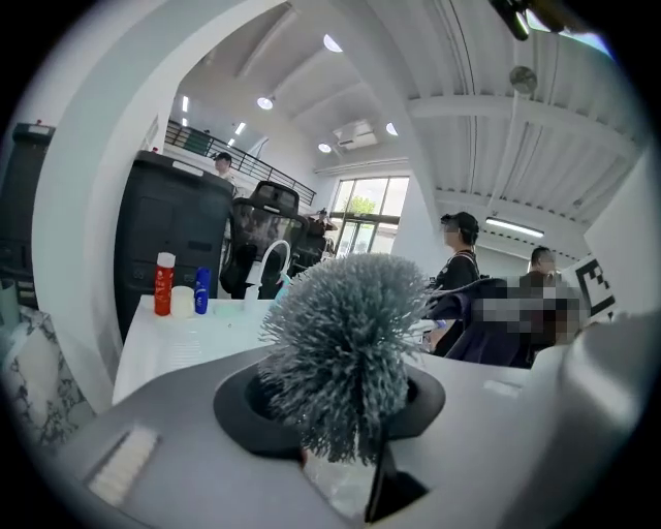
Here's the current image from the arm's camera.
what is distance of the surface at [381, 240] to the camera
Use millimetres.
About 4581 millimetres.
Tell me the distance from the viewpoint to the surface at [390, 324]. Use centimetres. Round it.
Maybe 7 centimetres.
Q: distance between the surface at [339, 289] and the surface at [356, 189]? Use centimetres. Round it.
Somewhere around 594 centimetres.
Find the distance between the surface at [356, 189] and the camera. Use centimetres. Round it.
528 centimetres, roughly.
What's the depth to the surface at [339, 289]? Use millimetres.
About 72 millimetres.
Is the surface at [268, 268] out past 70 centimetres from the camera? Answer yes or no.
yes
